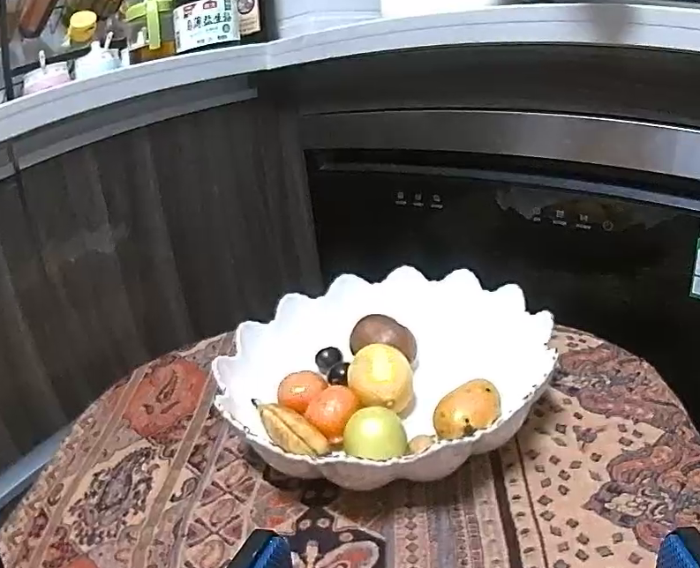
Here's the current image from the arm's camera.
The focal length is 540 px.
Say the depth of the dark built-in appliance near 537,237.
0.594 m
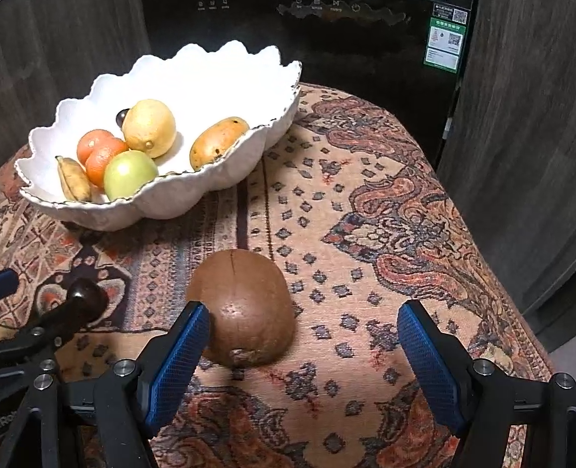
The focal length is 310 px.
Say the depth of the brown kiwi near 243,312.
0.134 m
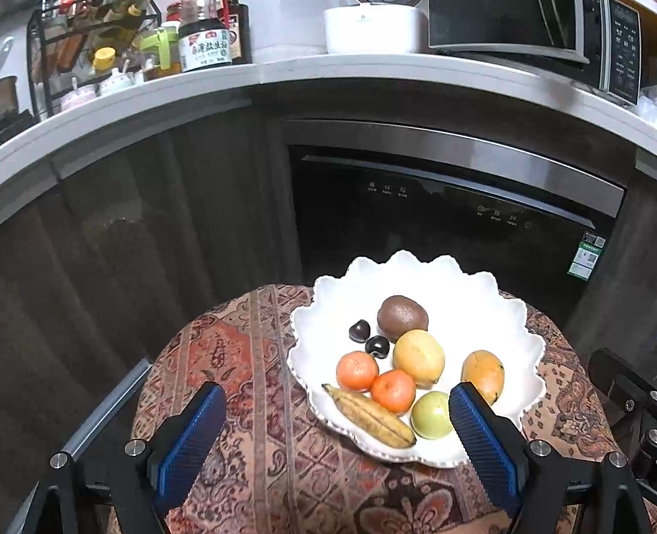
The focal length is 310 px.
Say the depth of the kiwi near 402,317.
0.347 m
